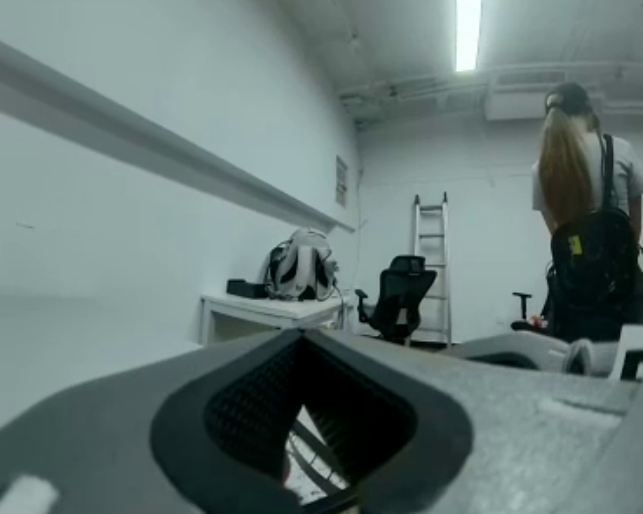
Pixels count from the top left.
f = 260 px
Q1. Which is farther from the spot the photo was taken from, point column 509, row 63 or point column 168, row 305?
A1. point column 509, row 63

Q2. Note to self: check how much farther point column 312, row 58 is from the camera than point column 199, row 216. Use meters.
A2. 0.88 meters

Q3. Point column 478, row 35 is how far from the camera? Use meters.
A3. 1.54 meters

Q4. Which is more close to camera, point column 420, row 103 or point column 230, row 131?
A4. point column 230, row 131

